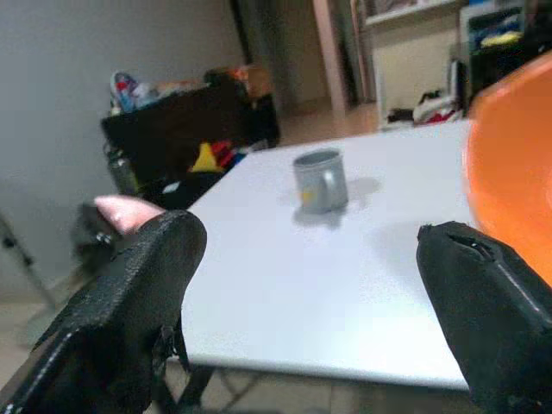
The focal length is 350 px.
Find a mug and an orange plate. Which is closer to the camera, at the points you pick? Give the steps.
Mug: at (319, 172), depth ≈ 51.7 cm
Orange plate: at (523, 196), depth ≈ 24.3 cm
Depths: 24.3 < 51.7
Closer to the camera: orange plate
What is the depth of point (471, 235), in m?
0.081
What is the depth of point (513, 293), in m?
0.064
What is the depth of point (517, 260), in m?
0.070
